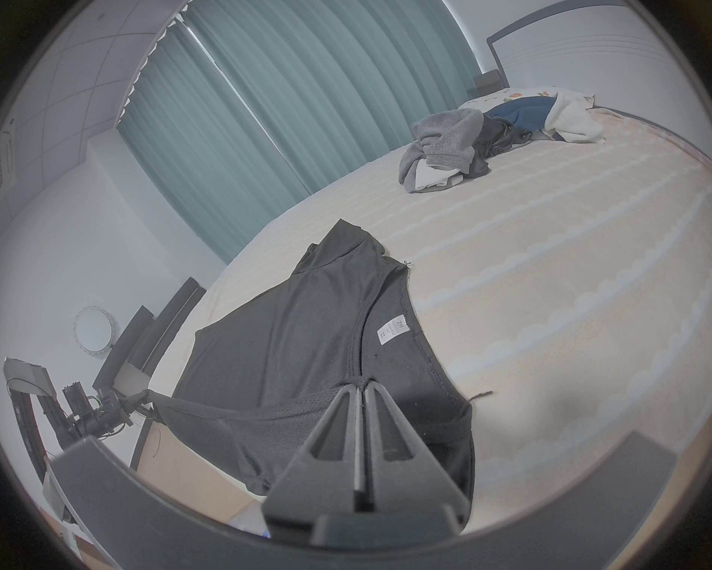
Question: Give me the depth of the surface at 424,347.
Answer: 15.8 cm

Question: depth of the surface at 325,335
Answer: 22.8 cm

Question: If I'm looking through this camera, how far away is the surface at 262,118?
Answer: 120.3 cm

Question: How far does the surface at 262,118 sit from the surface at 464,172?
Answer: 175.4 cm

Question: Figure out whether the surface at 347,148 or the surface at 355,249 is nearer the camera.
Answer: the surface at 355,249

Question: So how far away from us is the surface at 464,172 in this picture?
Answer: 30.5 cm

